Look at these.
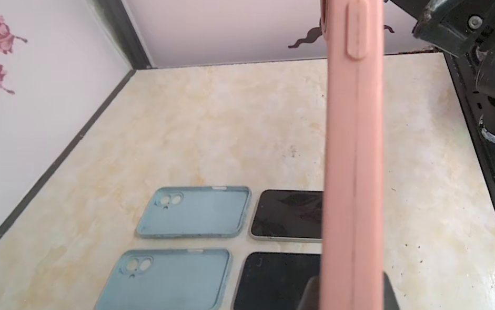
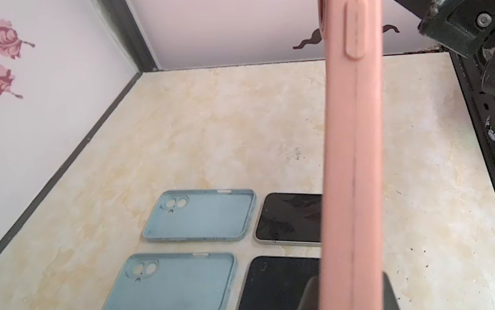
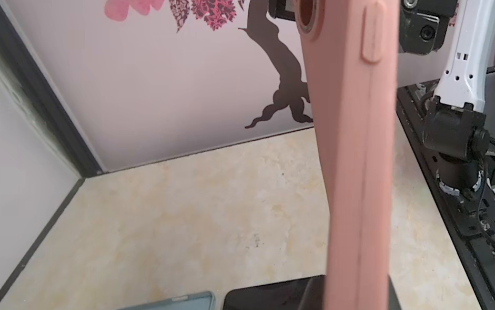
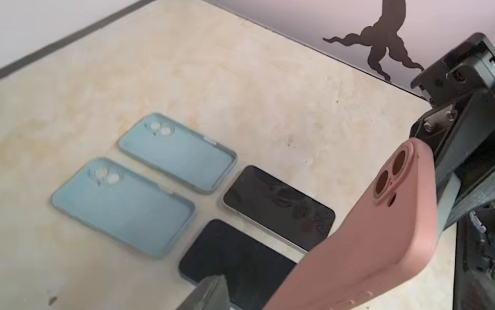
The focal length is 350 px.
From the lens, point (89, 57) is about 0.676 m away.
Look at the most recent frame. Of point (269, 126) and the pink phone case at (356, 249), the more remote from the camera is point (269, 126).
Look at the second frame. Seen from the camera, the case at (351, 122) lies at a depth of 0.060 m.
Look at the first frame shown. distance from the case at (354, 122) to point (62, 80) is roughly 0.839 m
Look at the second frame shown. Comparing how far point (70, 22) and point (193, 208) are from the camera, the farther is point (70, 22).
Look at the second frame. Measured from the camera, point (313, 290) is 0.090 m away.
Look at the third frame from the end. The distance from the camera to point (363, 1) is 0.059 m.
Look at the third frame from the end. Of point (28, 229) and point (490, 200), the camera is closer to point (490, 200).
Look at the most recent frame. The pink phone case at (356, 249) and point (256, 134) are 0.425 m apart.
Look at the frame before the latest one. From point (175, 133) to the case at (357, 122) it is 0.887 m.
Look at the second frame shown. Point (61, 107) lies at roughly 0.793 m from the camera.
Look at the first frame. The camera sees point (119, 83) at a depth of 0.929 m.
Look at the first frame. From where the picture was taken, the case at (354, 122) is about 0.060 m away.
